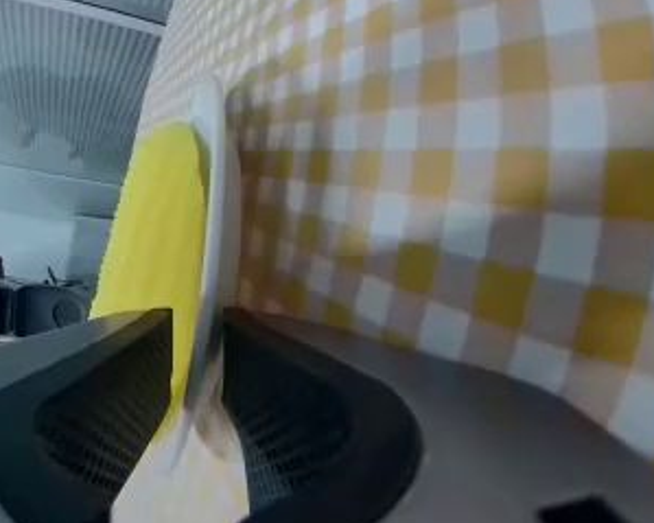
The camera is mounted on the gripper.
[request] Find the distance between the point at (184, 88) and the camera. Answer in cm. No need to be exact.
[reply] 23 centimetres
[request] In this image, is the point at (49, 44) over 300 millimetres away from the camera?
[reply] yep
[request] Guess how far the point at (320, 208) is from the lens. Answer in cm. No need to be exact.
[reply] 11 centimetres
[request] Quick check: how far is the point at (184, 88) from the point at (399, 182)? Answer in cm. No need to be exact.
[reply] 23 centimetres
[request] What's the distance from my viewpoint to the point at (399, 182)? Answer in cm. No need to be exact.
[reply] 9 centimetres
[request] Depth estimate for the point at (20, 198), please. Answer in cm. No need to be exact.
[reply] 140 centimetres
